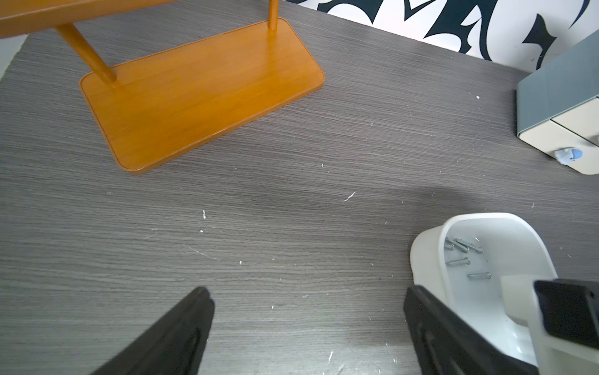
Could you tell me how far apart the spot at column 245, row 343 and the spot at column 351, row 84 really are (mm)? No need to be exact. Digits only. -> 370
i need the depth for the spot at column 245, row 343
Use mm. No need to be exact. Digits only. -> 217
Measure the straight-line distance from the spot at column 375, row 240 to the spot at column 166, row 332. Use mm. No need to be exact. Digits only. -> 258
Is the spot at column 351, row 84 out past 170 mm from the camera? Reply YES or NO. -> YES.
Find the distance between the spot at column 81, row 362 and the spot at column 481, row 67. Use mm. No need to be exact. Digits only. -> 748
